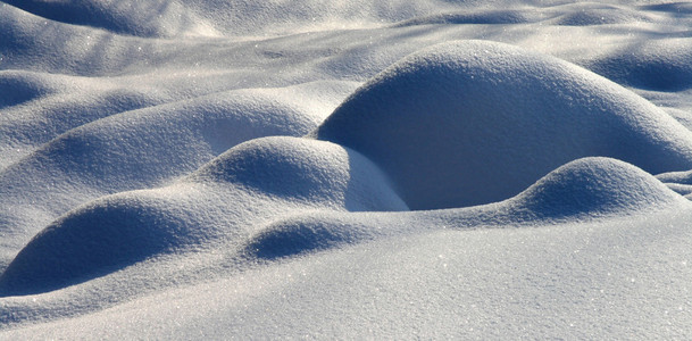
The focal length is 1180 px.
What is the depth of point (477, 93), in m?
4.970
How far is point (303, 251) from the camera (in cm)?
410.2
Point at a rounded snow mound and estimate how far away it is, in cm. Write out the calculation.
Position in the image: (306, 173)
Opposite edges: (201, 168), (401, 200)
Size in pixels = √((401 − 201)² + (200 − 168)²) = 203 px
Physical size ≈ 80.0 cm
Distance = focal length × physical size / size in pixels = 1180 × 80.0 / 203 = 465.0 cm
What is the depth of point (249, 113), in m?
5.550
